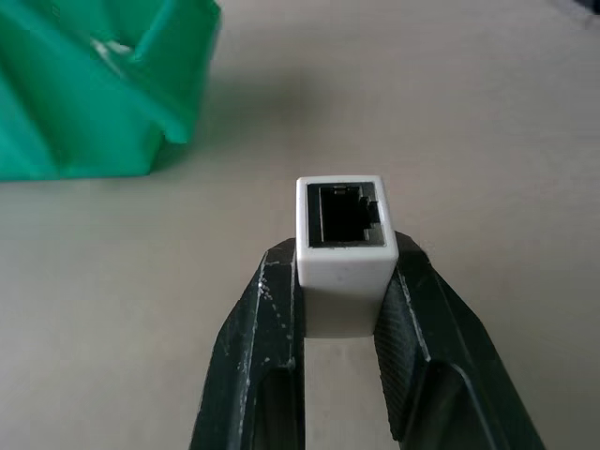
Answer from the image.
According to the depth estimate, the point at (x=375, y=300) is 74 mm from the camera.
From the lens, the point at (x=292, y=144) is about 170 mm away.
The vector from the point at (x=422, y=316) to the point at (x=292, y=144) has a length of 123 mm.
